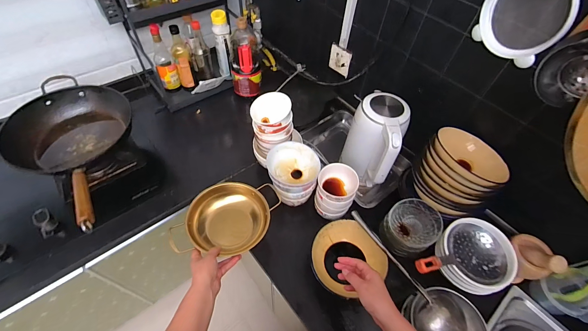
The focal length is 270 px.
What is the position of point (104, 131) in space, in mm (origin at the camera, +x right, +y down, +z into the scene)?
(-599, -106, 866)

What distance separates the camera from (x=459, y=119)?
73.5 centimetres

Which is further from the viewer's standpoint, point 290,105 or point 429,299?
point 290,105

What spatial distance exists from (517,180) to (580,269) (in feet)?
0.796

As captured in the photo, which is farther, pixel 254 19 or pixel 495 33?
pixel 254 19

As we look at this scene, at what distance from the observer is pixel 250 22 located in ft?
3.702

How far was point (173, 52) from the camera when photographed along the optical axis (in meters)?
0.990

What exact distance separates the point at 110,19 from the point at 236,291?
121.5 cm

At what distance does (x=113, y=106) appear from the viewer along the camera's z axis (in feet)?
2.754

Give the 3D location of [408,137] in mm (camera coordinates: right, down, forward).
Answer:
(373, -91, 888)

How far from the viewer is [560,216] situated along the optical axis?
2.276 feet

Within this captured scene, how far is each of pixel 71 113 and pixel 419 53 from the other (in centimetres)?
106.7

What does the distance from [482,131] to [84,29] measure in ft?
4.147

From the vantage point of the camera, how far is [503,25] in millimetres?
455

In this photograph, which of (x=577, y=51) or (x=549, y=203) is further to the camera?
(x=549, y=203)

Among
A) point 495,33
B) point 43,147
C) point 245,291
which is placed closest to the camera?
point 495,33

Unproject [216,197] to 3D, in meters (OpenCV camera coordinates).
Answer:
(-0.189, 0.079, 0.669)

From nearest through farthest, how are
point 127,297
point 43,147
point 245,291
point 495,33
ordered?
point 495,33
point 43,147
point 127,297
point 245,291

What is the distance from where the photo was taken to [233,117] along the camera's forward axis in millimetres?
1256

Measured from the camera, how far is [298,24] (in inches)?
41.44

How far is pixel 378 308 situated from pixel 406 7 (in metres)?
0.695

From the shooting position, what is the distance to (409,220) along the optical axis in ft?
2.434

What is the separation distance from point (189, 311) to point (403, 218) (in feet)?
1.849
